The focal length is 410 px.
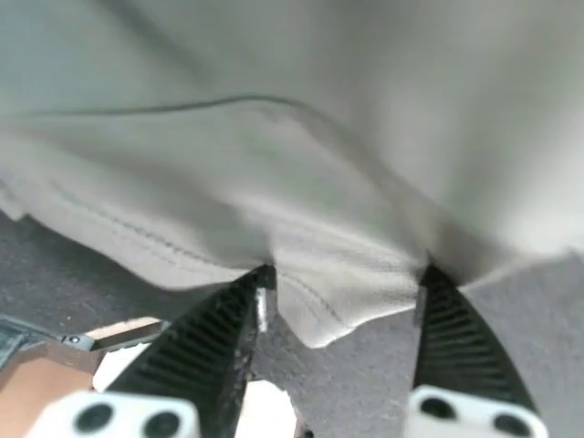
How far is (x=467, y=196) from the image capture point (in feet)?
0.35

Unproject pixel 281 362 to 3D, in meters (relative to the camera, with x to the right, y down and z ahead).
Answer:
(-0.009, 0.065, 0.186)

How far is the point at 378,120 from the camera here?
100 millimetres

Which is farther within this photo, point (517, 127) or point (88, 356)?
point (88, 356)

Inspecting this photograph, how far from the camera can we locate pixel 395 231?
11.8 cm

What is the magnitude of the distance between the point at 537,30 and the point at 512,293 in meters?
0.08

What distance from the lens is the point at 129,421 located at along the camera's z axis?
0.238 feet

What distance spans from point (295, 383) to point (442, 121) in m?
0.15

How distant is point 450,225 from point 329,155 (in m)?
0.04

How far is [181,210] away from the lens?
13.1 cm

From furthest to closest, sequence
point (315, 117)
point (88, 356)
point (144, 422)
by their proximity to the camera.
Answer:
point (88, 356)
point (315, 117)
point (144, 422)

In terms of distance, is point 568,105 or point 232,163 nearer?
point 568,105

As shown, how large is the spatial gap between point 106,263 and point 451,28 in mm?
143

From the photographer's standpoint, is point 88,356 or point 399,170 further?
point 88,356

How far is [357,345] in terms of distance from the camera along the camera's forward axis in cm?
16.5

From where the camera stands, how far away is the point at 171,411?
0.07 meters

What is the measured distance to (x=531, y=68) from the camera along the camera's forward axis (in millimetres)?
84

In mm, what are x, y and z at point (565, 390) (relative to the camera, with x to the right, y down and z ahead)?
(105, 68, 163)

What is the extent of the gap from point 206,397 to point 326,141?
0.07m

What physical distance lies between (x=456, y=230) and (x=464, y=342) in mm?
32

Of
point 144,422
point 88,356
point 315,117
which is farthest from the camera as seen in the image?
point 88,356

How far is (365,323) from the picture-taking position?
0.15 m

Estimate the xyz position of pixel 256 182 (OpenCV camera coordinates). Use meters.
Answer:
(-0.013, -0.011, 0.119)
